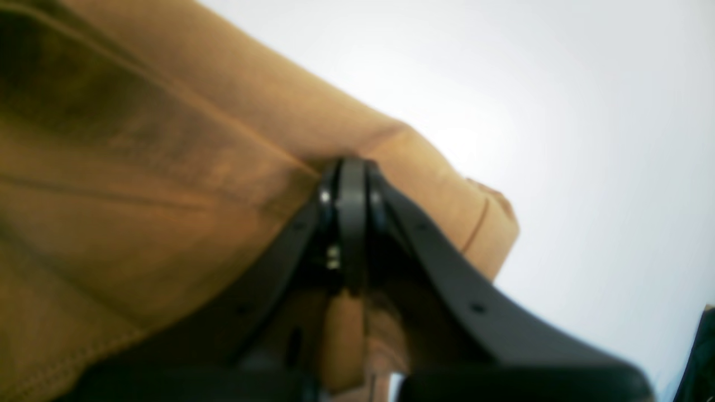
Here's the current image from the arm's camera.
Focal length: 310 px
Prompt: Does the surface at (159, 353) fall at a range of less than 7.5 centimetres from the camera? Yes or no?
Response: yes

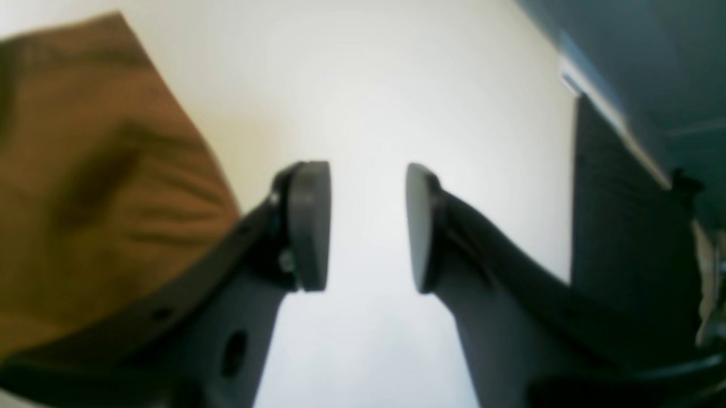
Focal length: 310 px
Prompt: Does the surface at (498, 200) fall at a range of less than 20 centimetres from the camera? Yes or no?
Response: no

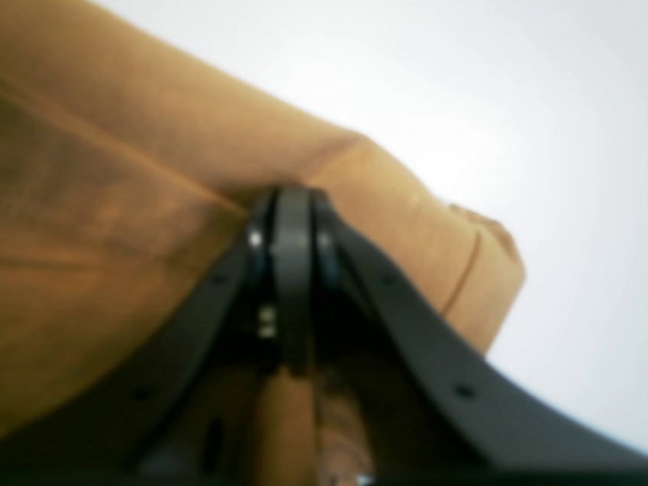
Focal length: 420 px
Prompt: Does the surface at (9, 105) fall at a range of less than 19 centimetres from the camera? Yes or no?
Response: yes

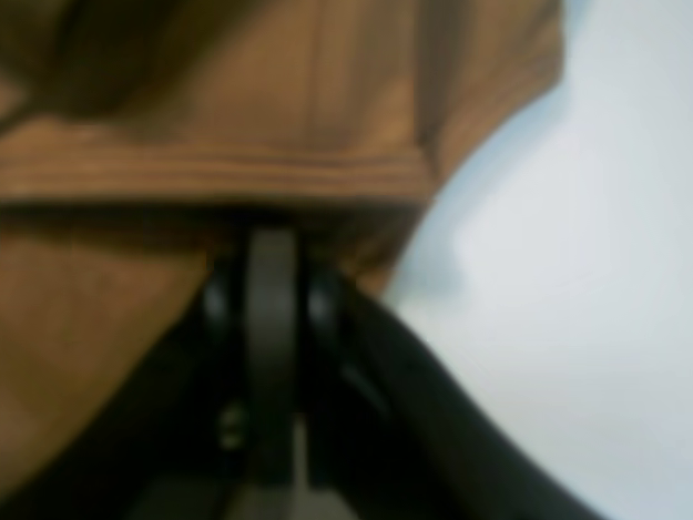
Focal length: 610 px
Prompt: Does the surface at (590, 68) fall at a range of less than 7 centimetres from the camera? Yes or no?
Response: no

